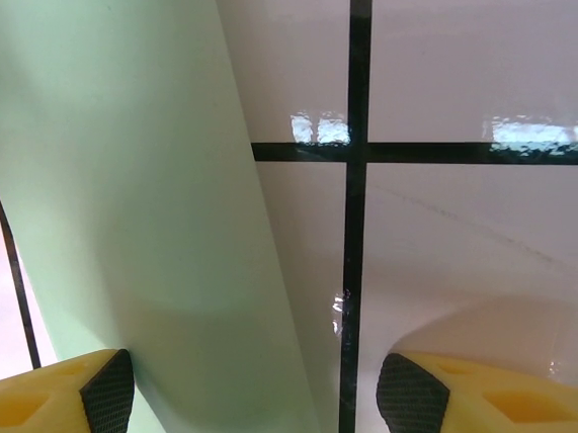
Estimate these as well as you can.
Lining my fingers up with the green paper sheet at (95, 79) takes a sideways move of 3.9 centimetres to the left.
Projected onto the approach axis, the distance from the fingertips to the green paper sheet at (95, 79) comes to 3.0 centimetres.
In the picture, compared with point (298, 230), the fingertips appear lower.
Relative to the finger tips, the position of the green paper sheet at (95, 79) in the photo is higher.
